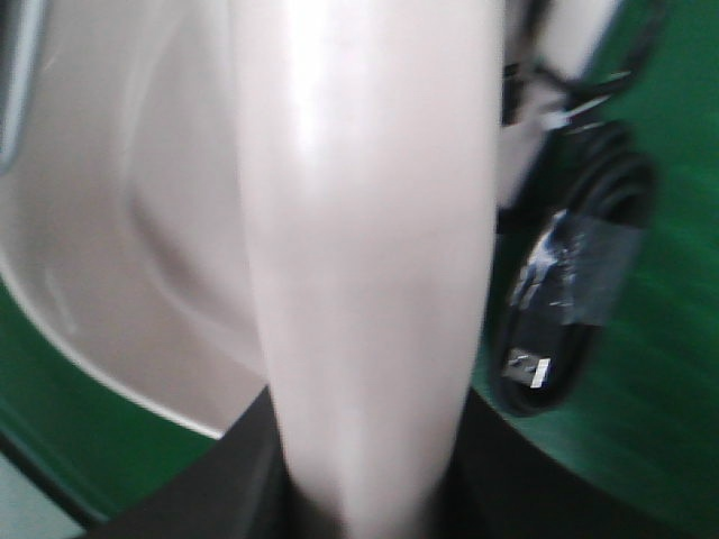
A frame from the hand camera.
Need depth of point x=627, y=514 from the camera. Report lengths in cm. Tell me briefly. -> 6.1 cm or so.
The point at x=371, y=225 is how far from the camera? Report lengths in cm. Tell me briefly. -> Approximately 7.1 cm.
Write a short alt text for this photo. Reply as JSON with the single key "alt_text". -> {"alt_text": "Blurry close-up of a long, pale object in front of a whitish curved item, with a coiled black cable to the right on a green surface."}
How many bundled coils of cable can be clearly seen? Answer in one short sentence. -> There is one bundled coil of cable.
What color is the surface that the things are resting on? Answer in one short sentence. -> The surface is green.
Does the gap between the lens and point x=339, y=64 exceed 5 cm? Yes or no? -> Yes.
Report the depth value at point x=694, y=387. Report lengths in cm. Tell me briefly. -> 24.5 cm, roughly.
